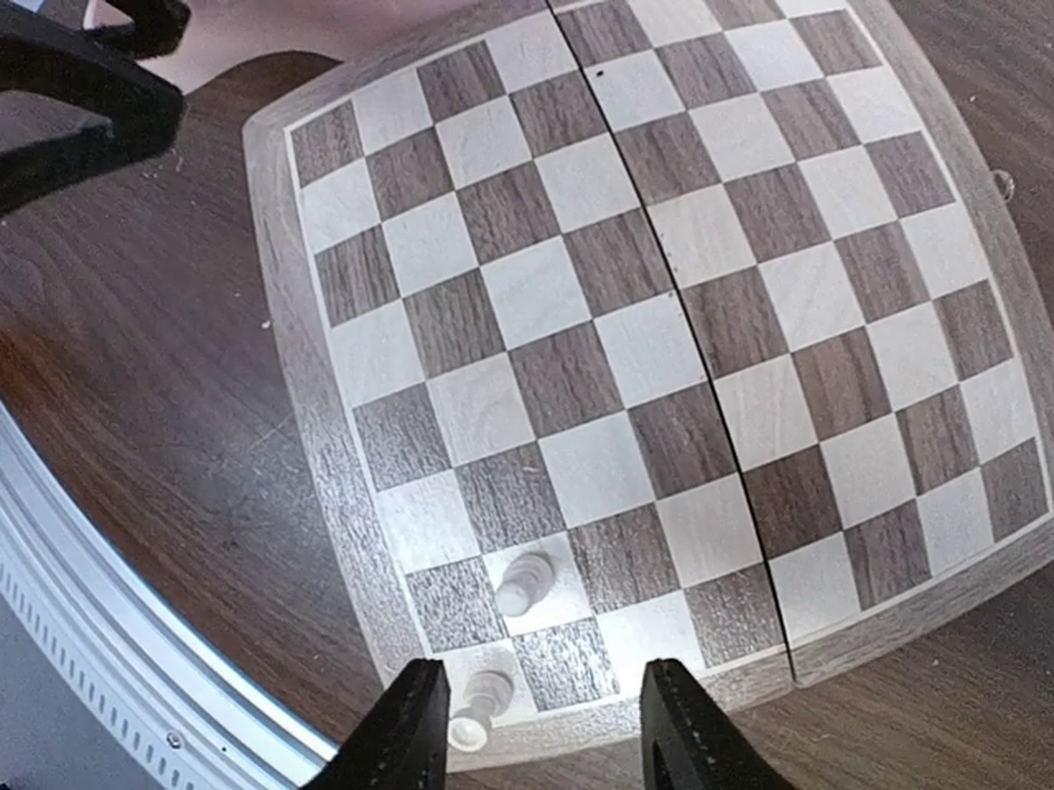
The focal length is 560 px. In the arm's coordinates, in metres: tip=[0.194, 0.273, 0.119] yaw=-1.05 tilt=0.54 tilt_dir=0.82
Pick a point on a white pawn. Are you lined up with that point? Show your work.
White pawn: pixel (529, 576)
Going straight down, the gripper lands at: (588, 583)
Gap right in the image ≈ -0.018 m
Gap up in the image ≈ 0.003 m
Image right, in the arm's axes = (cos(yaw), sin(yaw)) = (cos(-1.05), sin(-1.05)) = (0.498, -0.867)
Image up, in the arm's axes = (-sin(yaw), cos(yaw)) = (0.867, 0.498)
Move = gap right · image right + gap up · image up = -0.018 · (0.498, -0.867) + 0.003 · (0.867, 0.498) = (-0.006, 0.017) m
Goal = tip + move = (0.194, 0.273) + (-0.006, 0.017) = (0.188, 0.290) m
Length of the move = √((-0.006)² + 0.017²) = 0.018 m
Lined up (within 0.02 m)? 0.018 < 0.02, so yes
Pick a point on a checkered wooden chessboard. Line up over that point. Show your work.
Checkered wooden chessboard: pixel (661, 303)
Going straight down, the gripper lands at: (588, 583)
Gap right in the image ≈ 0.026 m
Gap up in the image ≈ 0.089 m
Image right, in the arm's axes = (cos(yaw), sin(yaw)) = (cos(-1.05), sin(-1.05)) = (0.498, -0.867)
Image up, in the arm's axes = (-sin(yaw), cos(yaw)) = (0.867, 0.498)
Move = gap right · image right + gap up · image up = 0.026 · (0.498, -0.867) + 0.089 · (0.867, 0.498) = (0.090, 0.022) m
Goal = tip + move = (0.194, 0.273) + (0.090, 0.022) = (0.284, 0.295) m
Length of the move = √(0.090² + 0.022²) = 0.093 m
Lined up before the move (within 0.02 m)? 0.093 ≥ 0.02, so no
